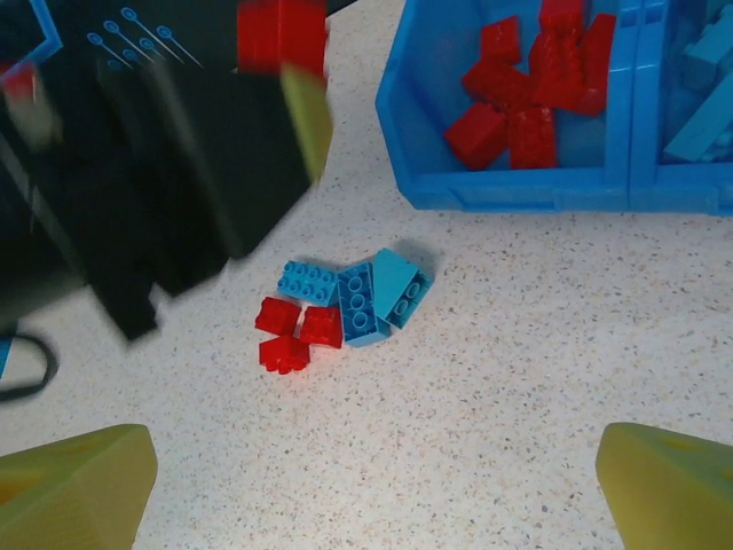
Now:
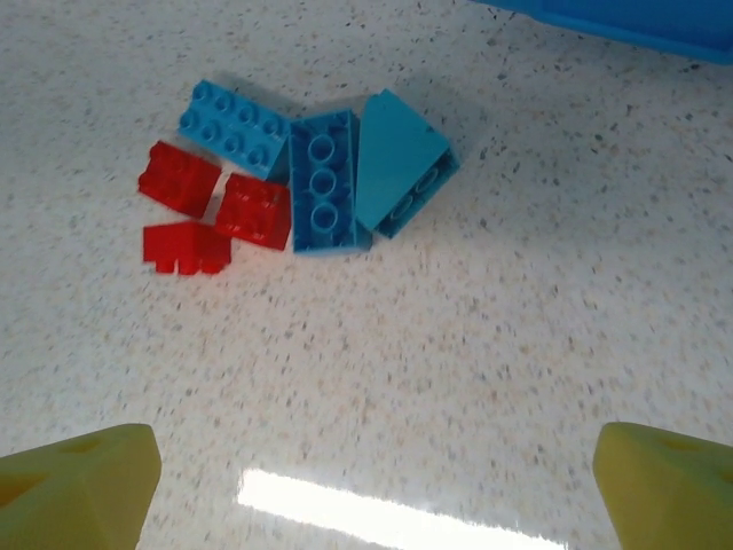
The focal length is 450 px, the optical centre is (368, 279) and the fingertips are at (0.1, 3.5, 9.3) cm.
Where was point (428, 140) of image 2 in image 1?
[408, 268]
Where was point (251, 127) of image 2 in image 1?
[316, 280]
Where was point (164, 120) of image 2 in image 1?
[267, 287]
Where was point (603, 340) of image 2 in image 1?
[530, 363]
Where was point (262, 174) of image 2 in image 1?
[324, 304]
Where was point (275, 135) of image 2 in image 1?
[330, 282]
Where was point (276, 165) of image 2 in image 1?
[332, 298]
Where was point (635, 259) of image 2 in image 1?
[537, 312]
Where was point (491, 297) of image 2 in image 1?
[462, 351]
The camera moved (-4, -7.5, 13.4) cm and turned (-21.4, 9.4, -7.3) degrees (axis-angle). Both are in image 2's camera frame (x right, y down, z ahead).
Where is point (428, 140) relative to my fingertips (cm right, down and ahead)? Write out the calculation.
Same point in image 1: (408, 268)
Lens distortion: small
With the camera's turn undone = (408, 268) rotated by (21.4, -9.4, 7.3) degrees = (346, 91)
Disparity in x = 346 - 428 = -82 px
Pixels from centre = 346 - 368 = -22 px
Depth = (focal length * move right - pixels from centre * move ahead) / disparity = (450 * (-4) - (-22) * 13.4) / (-82) = (-1800 - (-294.8)) / (-82) = -1505.2 / (-82) = 18.4 cm
Right of the camera = (x - centre x) * depth / focal length = (428 - 368) * 18.4 / 450 = 2.5 cm
Down from the camera = (y - centre y) * depth / focal length = (140 - 279) * 18.4 / 450 = -5.7 cm
From the fingertips = (right, down, depth) - fingertips = (2.5, -5.7, 18.4) - (0.1, 3.5, 9.3) = (2.4, -9.2, 9.1) cm
Would the fingertips close on that exact spot? no
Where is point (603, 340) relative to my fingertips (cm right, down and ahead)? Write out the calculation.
Same point in image 1: (530, 363)
Lens distortion: small
With the camera's turn undone = (530, 363) rotated by (21.4, -9.4, 7.3) degrees = (449, 208)
Disparity in x = 449 - 603 = -154 px
Pixels from centre = 449 - 368 = 81 px
Depth = (focal length * move right - pixels from centre * move ahead) / disparity = (450 * (-4) - 81 * 13.4) / (-154) = (-1800 - 1085.4) / (-154) = -2885.4 / (-154) = 18.7 cm
Right of the camera = (x - centre x) * depth / focal length = (603 - 368) * 18.7 / 450 = 9.8 cm
Down from the camera = (y - centre y) * depth / focal length = (340 - 279) * 18.7 / 450 = 2.5 cm
From the fingertips = (right, down, depth) - fingertips = (9.8, 2.5, 18.7) - (0.1, 3.5, 9.3) = (9.7, -1.0, 9.4) cm
Would the fingertips close on that exact spot? no
